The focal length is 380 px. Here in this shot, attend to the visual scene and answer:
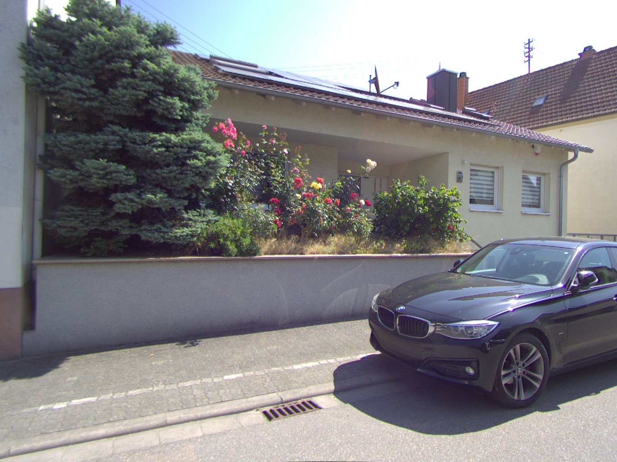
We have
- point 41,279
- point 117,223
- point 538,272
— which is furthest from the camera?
point 117,223

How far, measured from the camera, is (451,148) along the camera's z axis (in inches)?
415

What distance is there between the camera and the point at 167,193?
5194 mm

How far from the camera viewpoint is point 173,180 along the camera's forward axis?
5049 mm

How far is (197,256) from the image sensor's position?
17.8 feet

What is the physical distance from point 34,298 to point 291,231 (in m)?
3.85

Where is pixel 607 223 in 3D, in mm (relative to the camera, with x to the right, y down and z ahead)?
(12933, -316, 15694)

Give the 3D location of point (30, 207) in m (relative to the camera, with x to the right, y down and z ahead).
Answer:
(-3.40, -0.27, 4.86)

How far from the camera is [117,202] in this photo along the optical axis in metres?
4.74

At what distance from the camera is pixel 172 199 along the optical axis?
5.16 meters

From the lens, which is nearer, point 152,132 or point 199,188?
point 152,132

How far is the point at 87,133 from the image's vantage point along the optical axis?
5.03 m

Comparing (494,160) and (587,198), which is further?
(587,198)

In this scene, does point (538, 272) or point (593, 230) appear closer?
point (538, 272)

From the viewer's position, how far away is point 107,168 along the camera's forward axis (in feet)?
14.6

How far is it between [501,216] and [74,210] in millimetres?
10970

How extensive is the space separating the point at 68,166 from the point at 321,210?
3.78 metres

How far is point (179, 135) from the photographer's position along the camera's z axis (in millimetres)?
5076

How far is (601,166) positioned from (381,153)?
38.2 ft

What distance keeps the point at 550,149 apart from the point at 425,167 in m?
4.83

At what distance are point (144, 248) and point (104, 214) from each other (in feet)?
3.30

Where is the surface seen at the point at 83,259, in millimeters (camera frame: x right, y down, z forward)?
(-2802, 342, 4905)

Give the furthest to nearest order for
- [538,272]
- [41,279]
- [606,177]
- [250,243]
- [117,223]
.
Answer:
[606,177]
[250,243]
[117,223]
[41,279]
[538,272]
